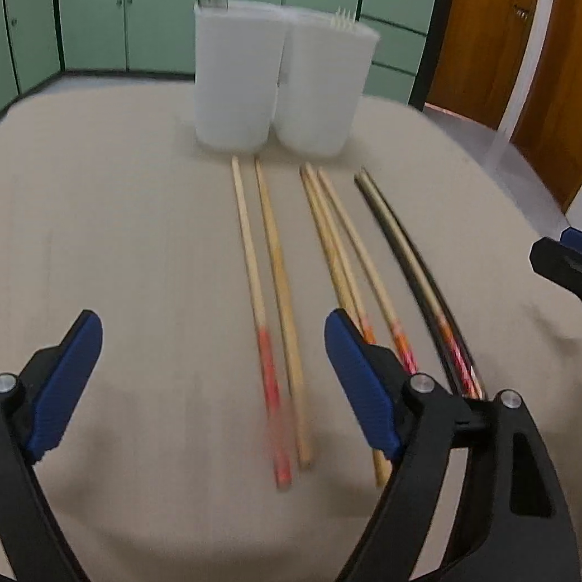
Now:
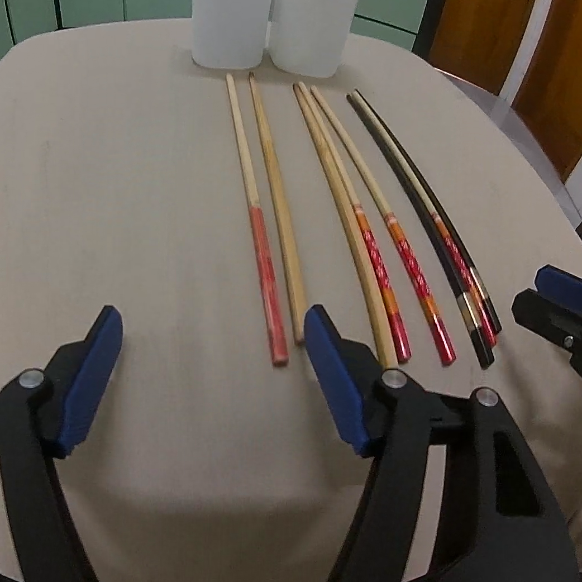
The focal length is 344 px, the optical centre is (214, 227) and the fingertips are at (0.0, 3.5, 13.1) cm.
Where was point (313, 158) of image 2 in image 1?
[319, 258]
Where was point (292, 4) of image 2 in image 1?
[300, 81]
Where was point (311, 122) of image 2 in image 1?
[319, 217]
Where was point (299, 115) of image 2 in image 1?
[306, 207]
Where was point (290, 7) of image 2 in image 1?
[298, 84]
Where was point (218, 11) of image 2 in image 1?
[223, 89]
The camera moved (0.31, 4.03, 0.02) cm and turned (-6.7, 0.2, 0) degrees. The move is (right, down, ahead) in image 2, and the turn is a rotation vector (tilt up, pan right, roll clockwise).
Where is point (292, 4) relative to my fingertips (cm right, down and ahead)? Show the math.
Same point in image 1: (300, 81)
Lens distortion: too large to triangulate
Estimated depth ≈ 23.9 cm
Right of the camera ≈ 6.6 cm
Down from the camera ≈ -18.7 cm
Offset = (right, down, depth) − fingertips = (6.6, -18.7, 23.9) − (0.0, 3.5, 13.1) = (6.6, -22.2, 10.8) cm
Would closing now pinch that exact spot? no
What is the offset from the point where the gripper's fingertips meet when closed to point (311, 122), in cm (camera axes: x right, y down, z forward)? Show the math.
Same point in image 1: (319, 217)
Lens distortion: too large to triangulate
Estimated depth ≈ 22.9 cm
Right of the camera ≈ 6.9 cm
Down from the camera ≈ -7.5 cm
Offset = (right, down, depth) − fingertips = (6.9, -7.5, 22.9) − (0.0, 3.5, 13.1) = (6.9, -11.0, 9.8) cm
Would closing now pinch that exact spot? no
